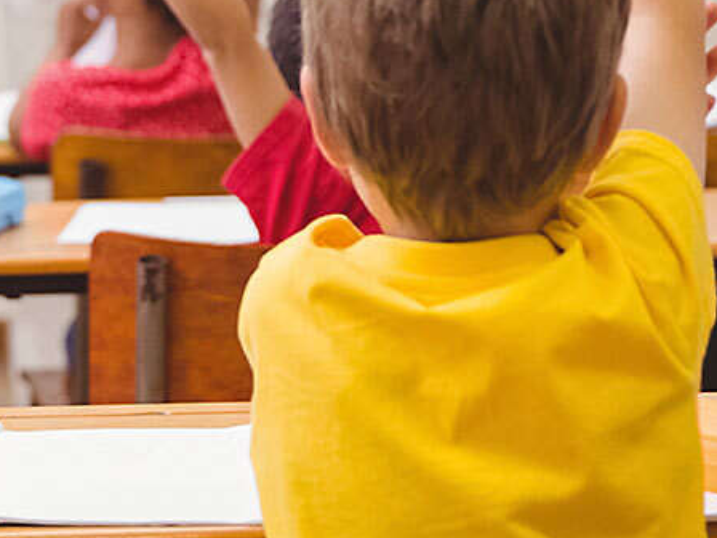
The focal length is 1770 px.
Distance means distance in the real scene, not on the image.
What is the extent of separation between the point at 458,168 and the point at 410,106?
0.04 meters

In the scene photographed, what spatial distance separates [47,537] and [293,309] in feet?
0.80

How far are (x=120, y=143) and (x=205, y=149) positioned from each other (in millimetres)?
127

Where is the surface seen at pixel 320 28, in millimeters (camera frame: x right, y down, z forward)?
(-21, -132, 968)

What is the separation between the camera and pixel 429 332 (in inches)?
36.0

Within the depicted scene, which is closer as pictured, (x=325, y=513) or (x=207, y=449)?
(x=325, y=513)

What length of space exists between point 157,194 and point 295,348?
1.70m

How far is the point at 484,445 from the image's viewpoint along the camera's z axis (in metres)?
0.92

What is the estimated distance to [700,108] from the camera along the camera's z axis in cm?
112

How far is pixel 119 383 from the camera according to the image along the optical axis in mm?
1840

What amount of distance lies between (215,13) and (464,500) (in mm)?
1049

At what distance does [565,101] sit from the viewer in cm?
93

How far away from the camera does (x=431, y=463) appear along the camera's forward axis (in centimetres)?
91

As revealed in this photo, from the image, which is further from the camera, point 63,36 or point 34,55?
point 34,55

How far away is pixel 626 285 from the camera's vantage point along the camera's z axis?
0.94 metres

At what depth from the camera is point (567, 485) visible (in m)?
0.91

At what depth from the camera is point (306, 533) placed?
0.96 metres

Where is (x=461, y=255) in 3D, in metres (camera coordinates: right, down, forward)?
(0.06, -0.01, 0.95)

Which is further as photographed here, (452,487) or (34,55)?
(34,55)

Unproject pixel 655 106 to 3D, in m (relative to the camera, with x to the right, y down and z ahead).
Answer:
(0.18, -0.10, 1.09)

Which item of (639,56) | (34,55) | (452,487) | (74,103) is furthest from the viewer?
(34,55)

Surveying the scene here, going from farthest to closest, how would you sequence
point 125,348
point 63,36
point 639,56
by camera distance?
1. point 63,36
2. point 125,348
3. point 639,56

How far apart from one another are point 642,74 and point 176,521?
1.33ft
